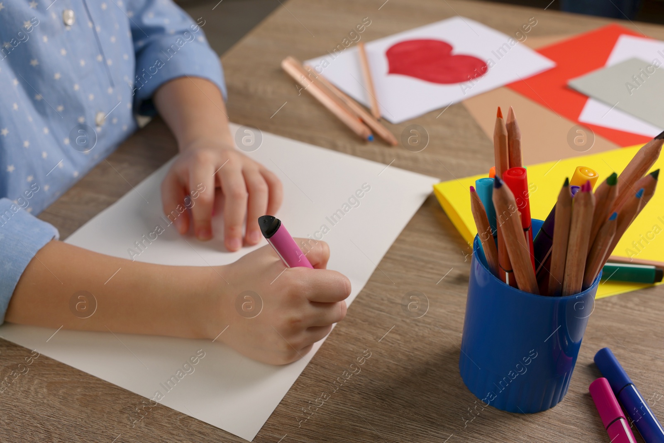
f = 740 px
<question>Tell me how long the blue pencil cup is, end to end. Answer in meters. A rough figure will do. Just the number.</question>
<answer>0.10</answer>
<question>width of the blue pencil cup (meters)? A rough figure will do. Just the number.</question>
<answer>0.07</answer>
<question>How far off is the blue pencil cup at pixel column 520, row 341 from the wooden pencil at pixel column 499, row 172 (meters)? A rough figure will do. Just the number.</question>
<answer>0.09</answer>
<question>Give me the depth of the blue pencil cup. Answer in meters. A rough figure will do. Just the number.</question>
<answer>0.41</answer>
